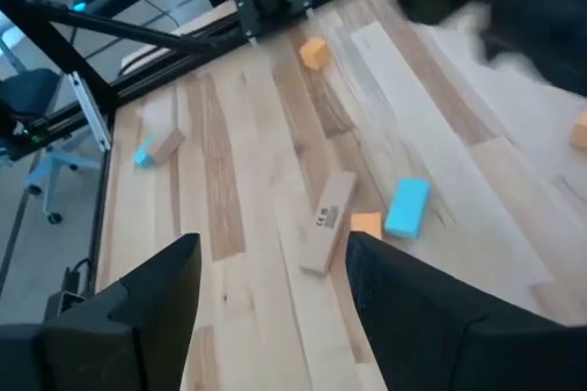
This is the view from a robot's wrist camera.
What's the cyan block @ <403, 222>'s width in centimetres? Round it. 3 cm
